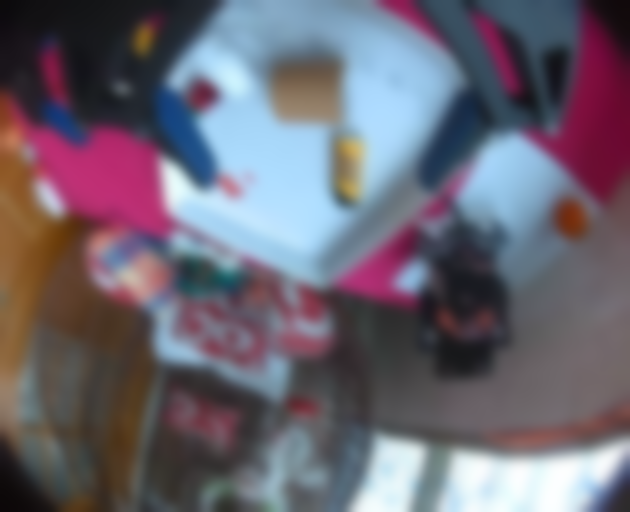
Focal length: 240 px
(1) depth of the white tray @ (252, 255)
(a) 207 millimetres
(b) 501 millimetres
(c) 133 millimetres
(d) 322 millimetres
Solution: d
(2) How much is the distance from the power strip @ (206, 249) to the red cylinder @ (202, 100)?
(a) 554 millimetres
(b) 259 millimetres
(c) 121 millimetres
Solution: b
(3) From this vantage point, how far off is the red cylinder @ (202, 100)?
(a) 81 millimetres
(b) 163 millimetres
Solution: b
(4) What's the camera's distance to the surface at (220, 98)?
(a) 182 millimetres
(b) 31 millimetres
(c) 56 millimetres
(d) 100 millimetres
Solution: a
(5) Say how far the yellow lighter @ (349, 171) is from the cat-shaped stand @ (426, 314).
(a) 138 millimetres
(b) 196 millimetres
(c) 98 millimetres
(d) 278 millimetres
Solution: b
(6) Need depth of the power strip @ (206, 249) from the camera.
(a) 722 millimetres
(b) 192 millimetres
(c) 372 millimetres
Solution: c
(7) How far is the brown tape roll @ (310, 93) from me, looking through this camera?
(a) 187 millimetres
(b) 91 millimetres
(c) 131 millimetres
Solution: c
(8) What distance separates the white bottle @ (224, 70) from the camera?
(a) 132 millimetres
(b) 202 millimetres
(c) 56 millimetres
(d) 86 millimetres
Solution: a
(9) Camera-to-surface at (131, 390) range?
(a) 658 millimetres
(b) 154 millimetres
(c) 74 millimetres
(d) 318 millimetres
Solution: a
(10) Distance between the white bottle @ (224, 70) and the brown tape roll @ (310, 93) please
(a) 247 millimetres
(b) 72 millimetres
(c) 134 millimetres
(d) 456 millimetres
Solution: b
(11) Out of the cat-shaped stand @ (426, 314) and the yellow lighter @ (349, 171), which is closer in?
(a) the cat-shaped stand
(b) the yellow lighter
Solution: b
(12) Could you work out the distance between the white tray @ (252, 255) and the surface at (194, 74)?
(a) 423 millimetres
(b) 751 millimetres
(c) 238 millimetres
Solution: c
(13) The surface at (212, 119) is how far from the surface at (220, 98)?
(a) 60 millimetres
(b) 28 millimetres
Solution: b
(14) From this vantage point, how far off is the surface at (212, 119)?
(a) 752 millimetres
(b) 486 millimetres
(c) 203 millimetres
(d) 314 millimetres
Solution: c
